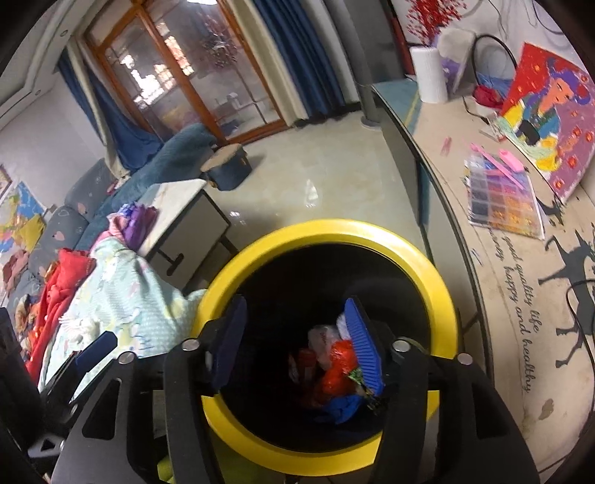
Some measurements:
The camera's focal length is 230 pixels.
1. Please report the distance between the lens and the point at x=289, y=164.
approximately 59.3 in
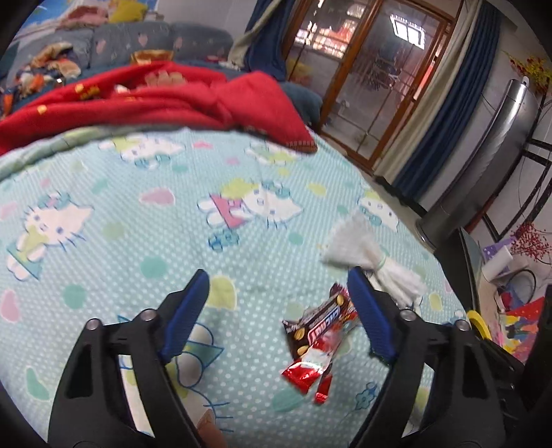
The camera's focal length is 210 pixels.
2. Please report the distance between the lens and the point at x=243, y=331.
approximately 5.4 in
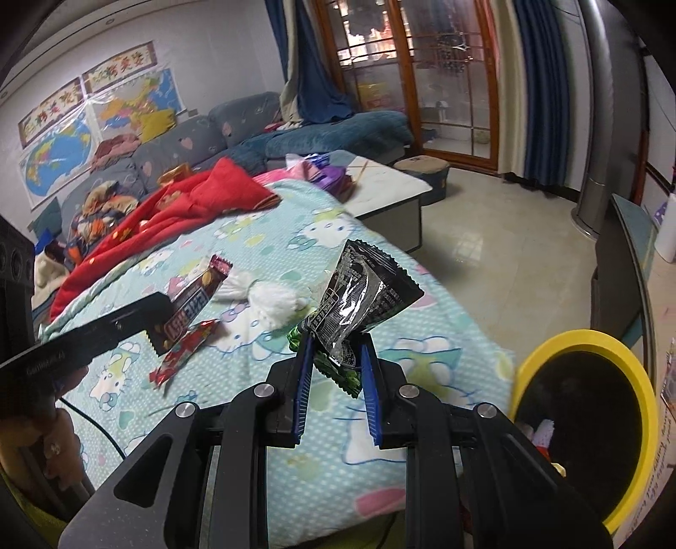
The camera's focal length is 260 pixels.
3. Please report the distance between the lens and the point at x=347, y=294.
approximately 4.8 in
